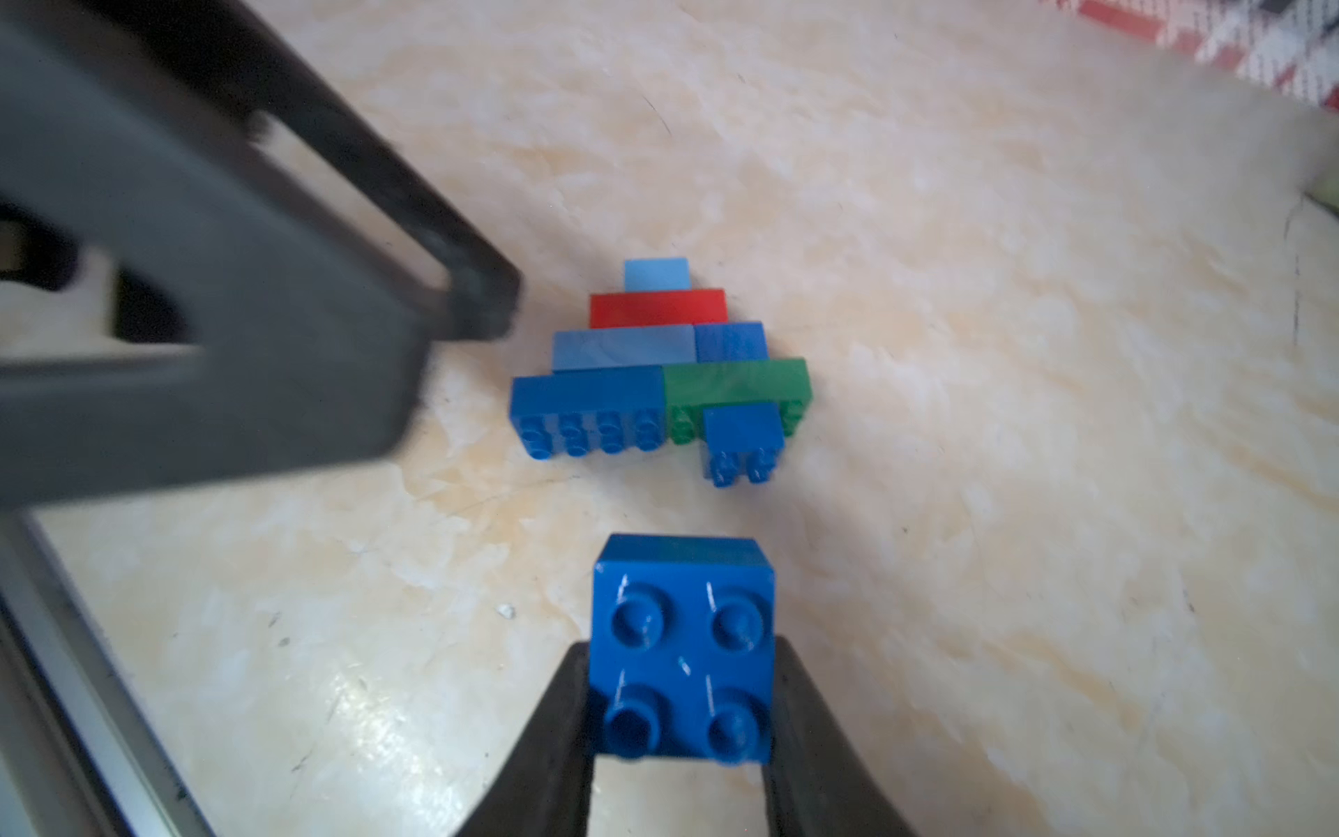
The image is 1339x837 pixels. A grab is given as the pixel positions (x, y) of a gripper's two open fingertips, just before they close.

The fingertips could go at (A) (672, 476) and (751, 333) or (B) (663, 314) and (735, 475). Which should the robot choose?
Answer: A

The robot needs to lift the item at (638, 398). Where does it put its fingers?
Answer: [[651, 470], [734, 317]]

